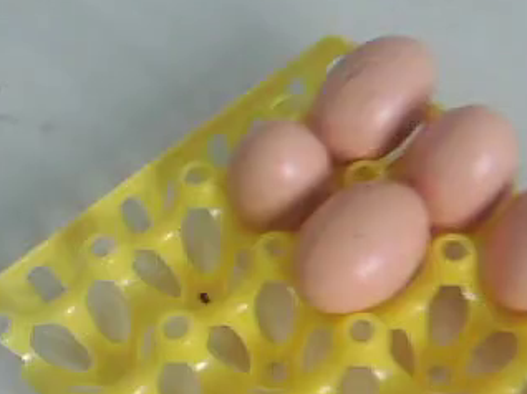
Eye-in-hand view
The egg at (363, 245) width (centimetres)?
Approx. 5.1 centimetres
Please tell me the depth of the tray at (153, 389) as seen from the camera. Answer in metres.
Approx. 0.290 metres
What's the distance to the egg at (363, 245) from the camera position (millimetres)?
Approx. 278 millimetres
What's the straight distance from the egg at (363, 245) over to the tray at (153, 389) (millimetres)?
Approx. 90 millimetres
